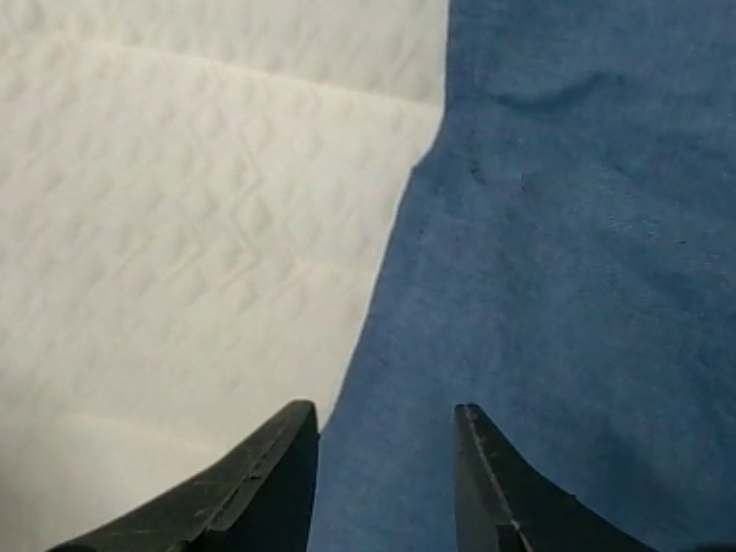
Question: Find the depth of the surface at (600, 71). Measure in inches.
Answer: Around 7.8 in.

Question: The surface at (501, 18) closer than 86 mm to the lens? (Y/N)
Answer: N.

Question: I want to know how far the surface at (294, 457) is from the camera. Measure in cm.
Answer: Roughly 12.5 cm.

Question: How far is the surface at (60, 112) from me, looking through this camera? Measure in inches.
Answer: 9.3 in or so.

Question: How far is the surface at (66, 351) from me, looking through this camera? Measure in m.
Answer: I'd estimate 0.237 m.

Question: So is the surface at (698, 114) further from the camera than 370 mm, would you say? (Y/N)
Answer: N.

